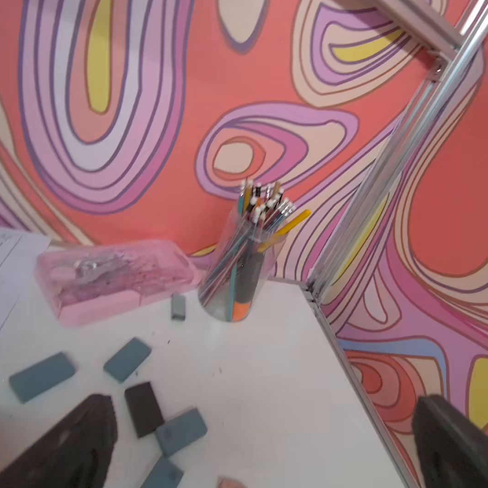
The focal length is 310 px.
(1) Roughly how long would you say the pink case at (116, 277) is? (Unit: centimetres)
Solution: 19.6 centimetres
